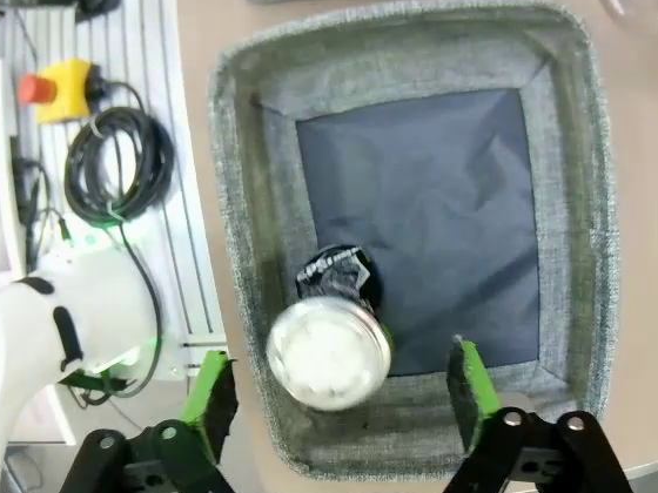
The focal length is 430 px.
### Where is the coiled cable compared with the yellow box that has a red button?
The coiled cable is right next to the yellow box, just below it in the picture.

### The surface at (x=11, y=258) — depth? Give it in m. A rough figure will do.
0.50

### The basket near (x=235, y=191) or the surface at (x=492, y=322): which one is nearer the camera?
basket near (x=235, y=191)

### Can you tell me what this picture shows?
A robot gripper with green-edged fingers is over a grey fabric basket holding a dark can-like item with a shiny silver end, with a white robot arm, cables and a red-and-yellow button box to the left.

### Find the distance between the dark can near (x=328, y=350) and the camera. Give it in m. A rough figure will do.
0.19

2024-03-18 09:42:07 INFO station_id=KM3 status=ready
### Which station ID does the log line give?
KM3

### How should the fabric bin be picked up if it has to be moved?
Hold it by opposite rims and keep it level.

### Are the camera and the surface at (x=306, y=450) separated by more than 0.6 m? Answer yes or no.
No

